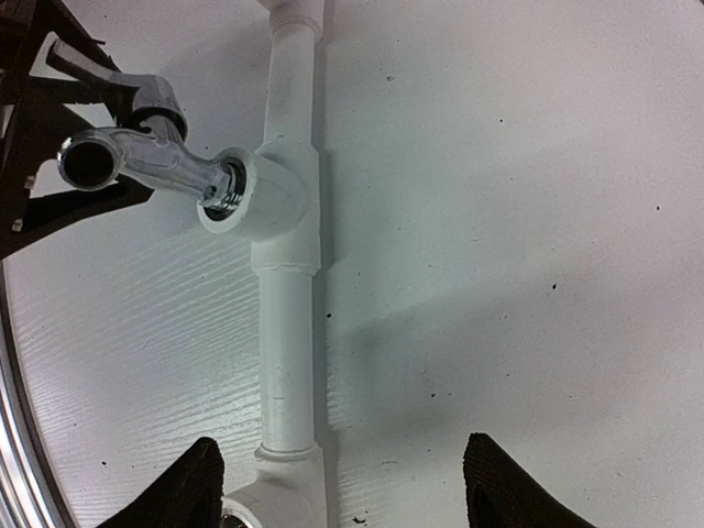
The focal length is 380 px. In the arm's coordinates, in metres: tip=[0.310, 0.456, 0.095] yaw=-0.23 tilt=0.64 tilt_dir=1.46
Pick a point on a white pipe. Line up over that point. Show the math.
White pipe: pixel (284, 290)
Where the gripper would land: (364, 396)
Gap right in the picture ≈ -0.035 m
Gap up in the picture ≈ 0.052 m
Picture right, in the arm's axes = (cos(yaw), sin(yaw)) = (cos(-0.23), sin(-0.23)) = (0.974, -0.228)
Picture up, in the arm's axes = (-sin(yaw), cos(yaw)) = (0.228, 0.974)
Move = gap right × picture right + gap up × picture up = -0.035 × (0.974, -0.228) + 0.052 × (0.228, 0.974) = (-0.022, 0.059) m
Target = tip + move = (0.310, 0.456) + (-0.022, 0.059) = (0.288, 0.515) m
Distance to move = √((-0.022)² + 0.059²) = 0.063 m
Lined up already (within 0.02 m)? 0.063 ≥ 0.02, so no
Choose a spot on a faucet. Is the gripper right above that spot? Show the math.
Faucet: pixel (143, 149)
Where the gripper would land: (364, 396)
Gap right in the picture ≈ -0.069 m
Gap up in the picture ≈ 0.092 m
Picture right, in the arm's axes = (cos(yaw), sin(yaw)) = (cos(-0.23), sin(-0.23)) = (0.974, -0.228)
Picture up, in the arm's axes = (-sin(yaw), cos(yaw)) = (0.228, 0.974)
Move = gap right × picture right + gap up × picture up = -0.069 × (0.974, -0.228) + 0.092 × (0.228, 0.974) = (-0.046, 0.105) m
Target = tip + move = (0.310, 0.456) + (-0.046, 0.105) = (0.264, 0.561) m
Distance to move = √((-0.046)² + 0.105²) = 0.115 m
Lined up (within 0.02 m)? 0.115 ≥ 0.02, so no
